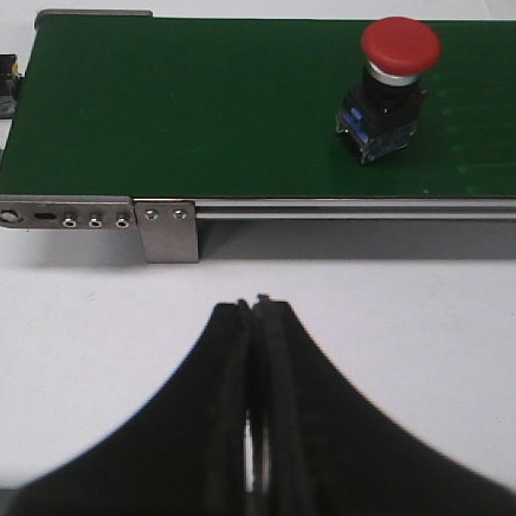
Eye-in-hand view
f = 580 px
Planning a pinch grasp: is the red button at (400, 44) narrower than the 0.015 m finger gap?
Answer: No
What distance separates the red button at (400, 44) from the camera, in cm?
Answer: Approx. 28.4 cm
